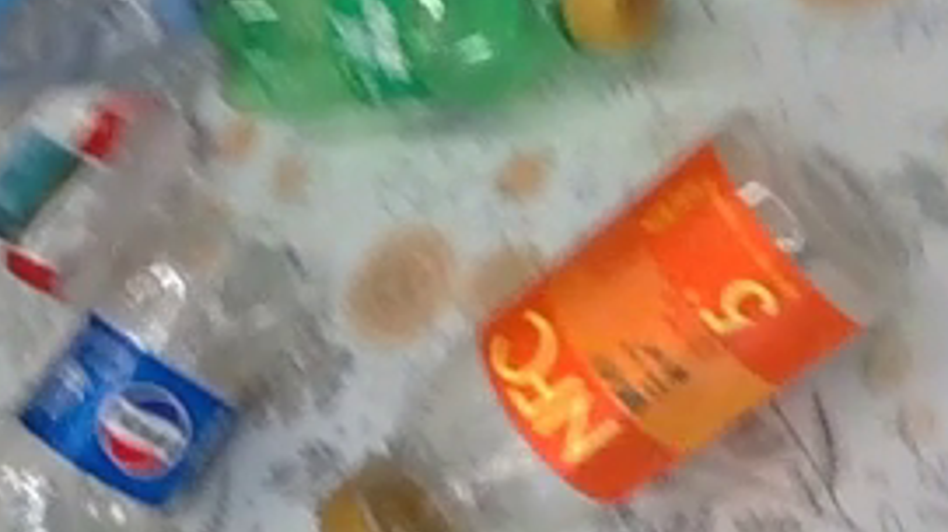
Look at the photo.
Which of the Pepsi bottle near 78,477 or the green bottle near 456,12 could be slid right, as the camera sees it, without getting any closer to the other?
the green bottle
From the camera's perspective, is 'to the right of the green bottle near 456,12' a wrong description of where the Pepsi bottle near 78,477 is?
yes
